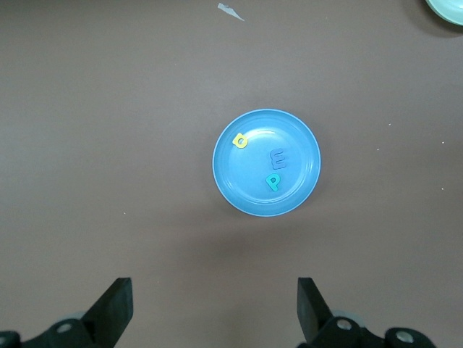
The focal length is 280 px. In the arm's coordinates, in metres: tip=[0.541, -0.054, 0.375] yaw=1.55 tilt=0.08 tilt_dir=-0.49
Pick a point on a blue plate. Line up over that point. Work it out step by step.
Blue plate: at (265, 159)
Spot straight below the gripper: (235, 178)
Offset right in the picture ≈ 0.058 m
Offset up in the picture ≈ 0.036 m
Picture right, in the arm's axes = (cos(yaw), sin(yaw)) = (cos(1.55), sin(1.55)) = (0.021, 1.000)
Picture up, in the arm's axes = (-sin(yaw), cos(yaw)) = (-1.000, 0.021)
Move = offset right × picture right + offset up × picture up = 0.058 × (0.021, 1.000) + 0.036 × (-1.000, 0.021) = (-0.035, 0.059) m
Goal = tip + move = (0.541, -0.054) + (-0.035, 0.059) = (0.506, 0.005) m
Length of the move = √((-0.035)² + 0.059²) = 0.069 m
Lined up before moving (within 0.02 m)? 0.069 ≥ 0.02, so no
